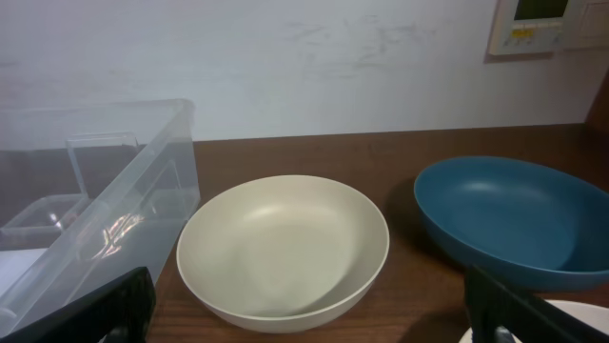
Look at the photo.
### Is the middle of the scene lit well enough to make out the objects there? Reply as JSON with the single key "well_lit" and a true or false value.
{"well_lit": true}

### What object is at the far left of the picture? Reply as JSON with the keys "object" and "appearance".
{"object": "plastic container", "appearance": "clear"}

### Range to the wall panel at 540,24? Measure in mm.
Its depth is about 528 mm.

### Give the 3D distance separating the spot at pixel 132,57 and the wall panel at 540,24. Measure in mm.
Somewhere around 723 mm.

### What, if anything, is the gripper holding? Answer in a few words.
Nothing

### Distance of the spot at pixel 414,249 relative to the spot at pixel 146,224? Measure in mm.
276 mm or so.

